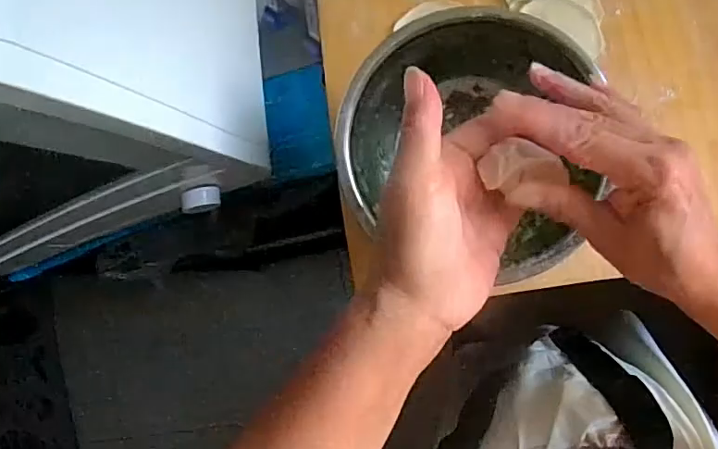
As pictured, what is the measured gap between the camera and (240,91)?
1.631ft

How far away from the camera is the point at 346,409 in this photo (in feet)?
0.851

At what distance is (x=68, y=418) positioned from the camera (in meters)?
1.800

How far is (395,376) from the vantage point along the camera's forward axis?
265 mm

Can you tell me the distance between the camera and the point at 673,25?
18.11 inches

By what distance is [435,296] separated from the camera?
0.258 m

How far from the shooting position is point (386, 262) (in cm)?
25.0

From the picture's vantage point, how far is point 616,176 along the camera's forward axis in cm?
24.5

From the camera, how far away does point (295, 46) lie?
1.956 ft
